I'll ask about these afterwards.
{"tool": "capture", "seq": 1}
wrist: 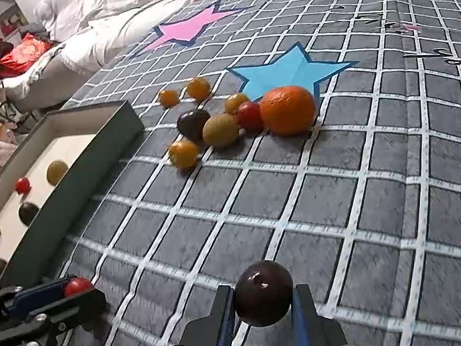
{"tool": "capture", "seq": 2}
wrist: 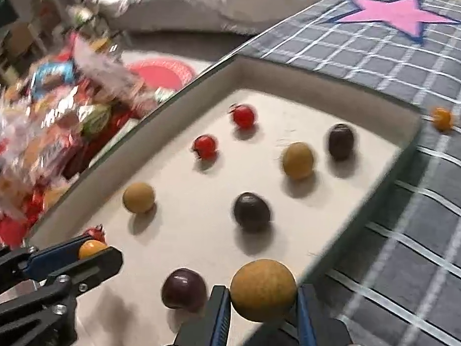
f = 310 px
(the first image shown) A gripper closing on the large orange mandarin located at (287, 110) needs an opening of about 0.039 m.
